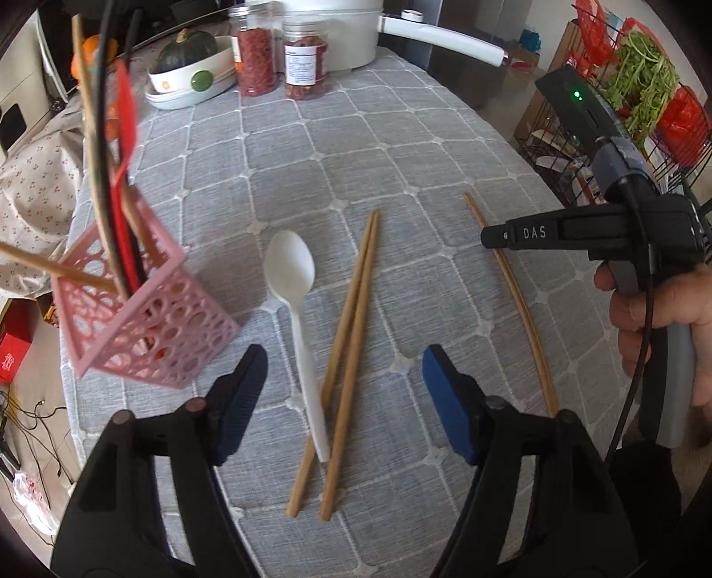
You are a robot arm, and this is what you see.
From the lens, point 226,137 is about 0.27 metres away.
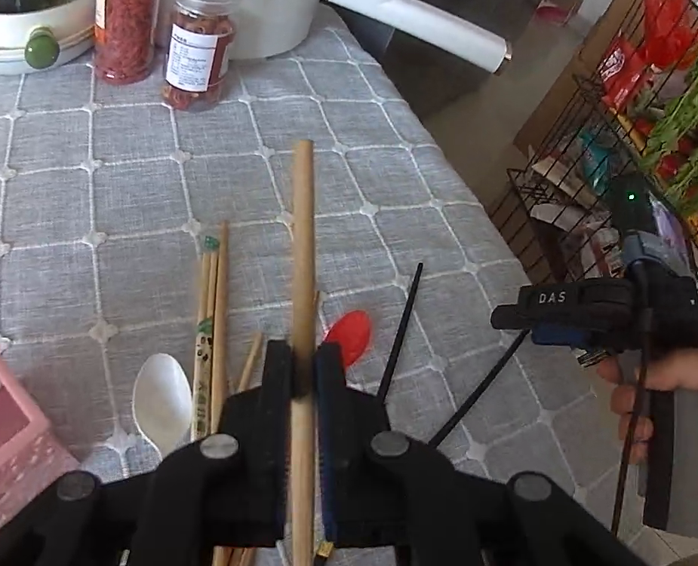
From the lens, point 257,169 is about 0.37 metres away.
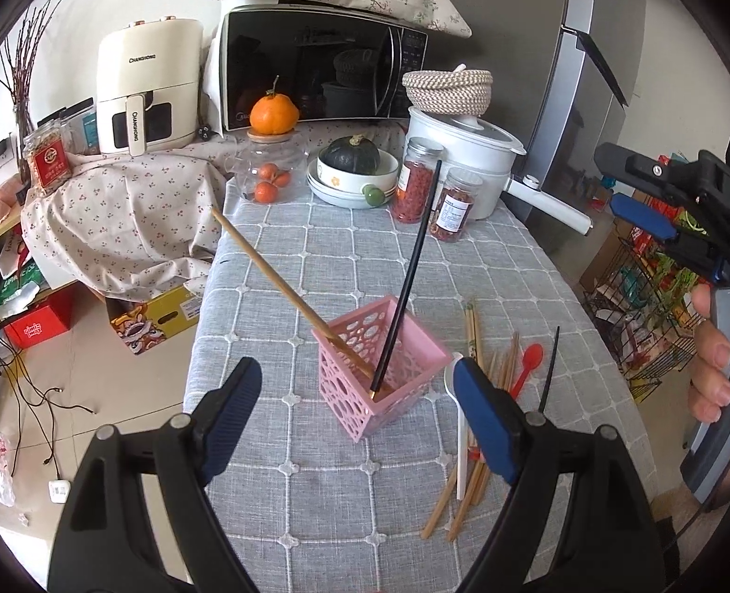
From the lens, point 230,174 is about 0.51 metres away.
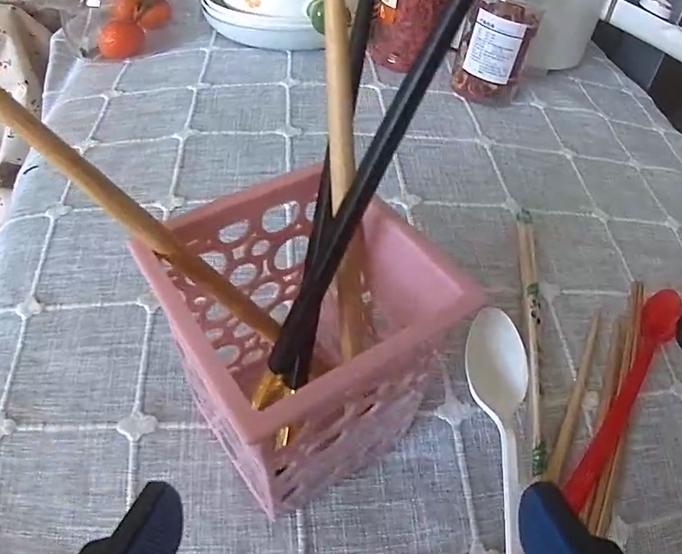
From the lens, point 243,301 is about 0.16 metres away.
